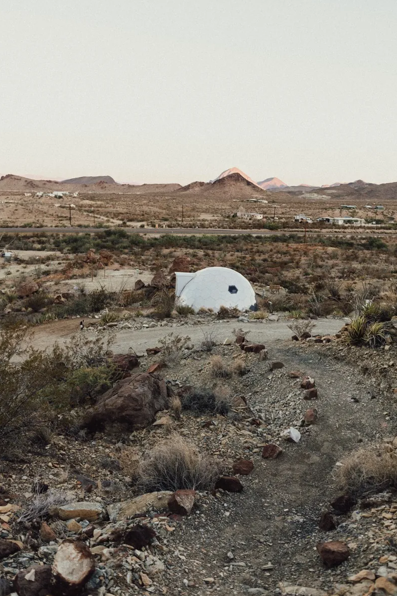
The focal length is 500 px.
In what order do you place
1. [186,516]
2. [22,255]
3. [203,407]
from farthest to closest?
[22,255]
[203,407]
[186,516]

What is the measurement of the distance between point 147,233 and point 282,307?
102 feet

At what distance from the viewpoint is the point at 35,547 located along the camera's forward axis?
468cm

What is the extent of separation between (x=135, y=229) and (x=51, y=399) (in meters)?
45.1

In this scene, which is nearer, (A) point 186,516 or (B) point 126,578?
(B) point 126,578

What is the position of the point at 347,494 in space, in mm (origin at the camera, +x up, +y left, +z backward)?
(-2390, -1817, -6088)

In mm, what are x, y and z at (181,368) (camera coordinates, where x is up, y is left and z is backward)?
(-1660, 411, -11889)

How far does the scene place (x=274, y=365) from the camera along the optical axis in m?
10.9

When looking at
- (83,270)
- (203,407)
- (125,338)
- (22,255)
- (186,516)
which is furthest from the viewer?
(22,255)

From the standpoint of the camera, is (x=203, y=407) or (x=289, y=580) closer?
(x=289, y=580)

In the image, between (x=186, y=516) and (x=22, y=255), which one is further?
(x=22, y=255)

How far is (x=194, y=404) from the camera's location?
9.22 metres

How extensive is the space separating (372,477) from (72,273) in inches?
909

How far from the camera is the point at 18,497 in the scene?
567 cm

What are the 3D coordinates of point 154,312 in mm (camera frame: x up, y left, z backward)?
(-484, 1496, -17212)

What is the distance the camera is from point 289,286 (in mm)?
24928

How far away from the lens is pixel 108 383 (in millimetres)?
9882

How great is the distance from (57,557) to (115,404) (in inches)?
177

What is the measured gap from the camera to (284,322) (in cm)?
1621

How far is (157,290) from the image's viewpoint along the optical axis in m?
21.1

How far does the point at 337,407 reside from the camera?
354 inches

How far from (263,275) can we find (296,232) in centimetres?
2841

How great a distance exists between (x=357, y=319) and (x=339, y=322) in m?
4.83
